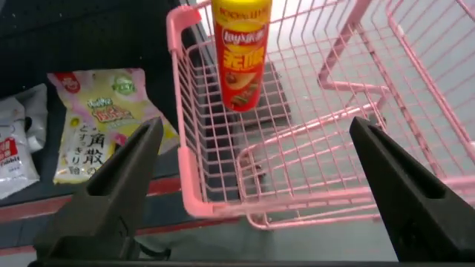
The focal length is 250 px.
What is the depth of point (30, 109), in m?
0.58
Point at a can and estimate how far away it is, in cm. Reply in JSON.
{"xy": [241, 15], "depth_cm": 25.2}
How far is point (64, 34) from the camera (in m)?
0.49
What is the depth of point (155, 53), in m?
0.57
